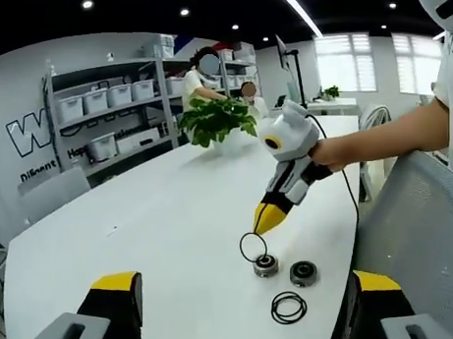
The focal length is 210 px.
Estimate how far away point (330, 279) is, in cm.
27.8
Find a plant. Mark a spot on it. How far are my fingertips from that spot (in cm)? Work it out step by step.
Where the fingertips would meet: pixel (258, 277), depth ≈ 11.6 cm
Plant: pixel (211, 120), depth ≈ 90.1 cm
Ahead = object depth − fingertip depth = 90.1 − 11.6 = 78.5 cm
Right of the fingertips ≈ -18.8 cm
Down from the fingertips ≈ -32.9 cm
Straight-line distance = √(ahead² + right² + down²) = √(78.5² + (-18.8)² + (-32.9)²) = 87.2 cm
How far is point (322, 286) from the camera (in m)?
0.269
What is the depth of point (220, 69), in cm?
344.2
